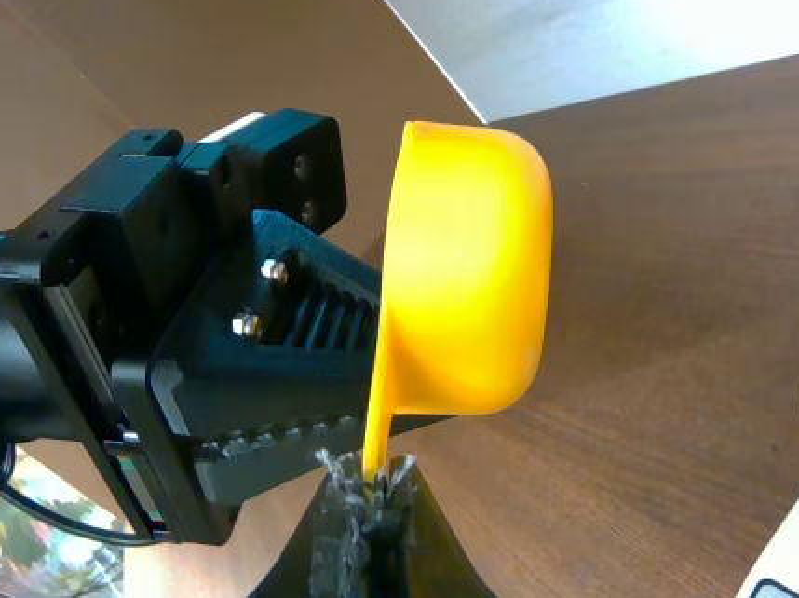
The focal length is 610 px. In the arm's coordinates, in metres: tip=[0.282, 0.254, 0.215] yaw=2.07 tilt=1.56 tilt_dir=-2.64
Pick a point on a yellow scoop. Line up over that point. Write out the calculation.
Yellow scoop: pixel (468, 246)
Where the gripper would land: below the picture
Error right in the picture: about 0.031 m
Error up in the picture: about 0.022 m
Picture right, in the arm's axes = (cos(yaw), sin(yaw)) = (cos(2.07), sin(2.07)) = (-0.479, 0.878)
Picture up, in the arm's axes = (-sin(yaw), cos(yaw)) = (-0.878, -0.479)
Move = error right * picture right + error up * picture up = 0.031 * (-0.479, 0.878) + 0.022 * (-0.878, -0.479) = (-0.034, 0.017) m
Target = tip + move = (0.282, 0.254) + (-0.034, 0.017) = (0.248, 0.271) m
Length of the move = sqrt((-0.034)^2 + 0.017^2) = 0.038 m
Already lined up (within 0.02 m)? 0.038 >= 0.02, so no
